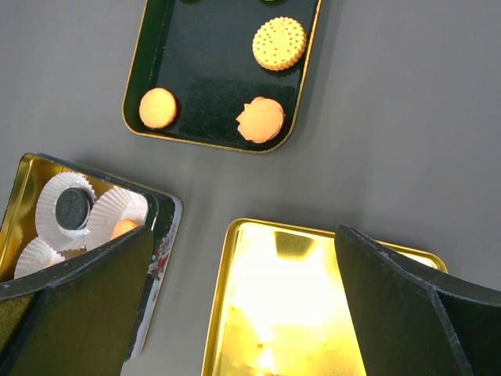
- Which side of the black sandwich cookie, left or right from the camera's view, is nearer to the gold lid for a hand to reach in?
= right
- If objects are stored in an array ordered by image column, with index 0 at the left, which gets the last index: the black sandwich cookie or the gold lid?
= the gold lid
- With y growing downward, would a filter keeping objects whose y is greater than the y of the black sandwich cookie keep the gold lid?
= yes
